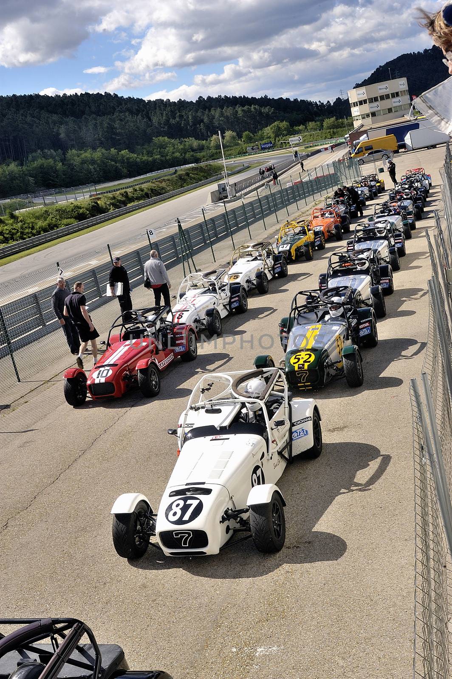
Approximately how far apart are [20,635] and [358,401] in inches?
306

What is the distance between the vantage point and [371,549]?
6.54 m

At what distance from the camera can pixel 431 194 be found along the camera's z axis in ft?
114

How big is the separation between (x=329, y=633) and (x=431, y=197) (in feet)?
104

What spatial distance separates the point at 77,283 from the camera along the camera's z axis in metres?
14.4

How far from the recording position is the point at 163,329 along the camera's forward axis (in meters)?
14.6

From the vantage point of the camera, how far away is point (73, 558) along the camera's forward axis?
25.3 feet

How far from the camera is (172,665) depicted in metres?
5.52

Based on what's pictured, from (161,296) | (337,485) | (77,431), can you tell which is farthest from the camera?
(161,296)

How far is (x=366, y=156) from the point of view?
66625 millimetres

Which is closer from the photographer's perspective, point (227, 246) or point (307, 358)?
point (307, 358)

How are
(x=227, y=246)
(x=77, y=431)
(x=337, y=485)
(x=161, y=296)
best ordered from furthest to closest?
1. (x=227, y=246)
2. (x=161, y=296)
3. (x=77, y=431)
4. (x=337, y=485)

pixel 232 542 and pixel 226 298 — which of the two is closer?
pixel 232 542

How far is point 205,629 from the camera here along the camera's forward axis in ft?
19.4

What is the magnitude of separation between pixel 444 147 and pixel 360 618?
63867mm

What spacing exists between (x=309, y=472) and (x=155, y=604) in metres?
2.91

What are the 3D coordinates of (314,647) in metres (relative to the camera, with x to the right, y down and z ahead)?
(0.72, 2.50, 5.34)

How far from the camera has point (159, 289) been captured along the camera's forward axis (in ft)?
58.7

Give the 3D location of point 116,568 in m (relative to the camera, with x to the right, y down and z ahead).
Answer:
(-1.21, 2.53, 7.28)

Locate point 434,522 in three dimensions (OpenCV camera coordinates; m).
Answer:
(1.59, 1.40, 5.03)

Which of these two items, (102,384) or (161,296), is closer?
(102,384)

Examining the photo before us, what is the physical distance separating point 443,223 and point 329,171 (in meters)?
40.7

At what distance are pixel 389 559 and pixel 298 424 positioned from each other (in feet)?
8.87
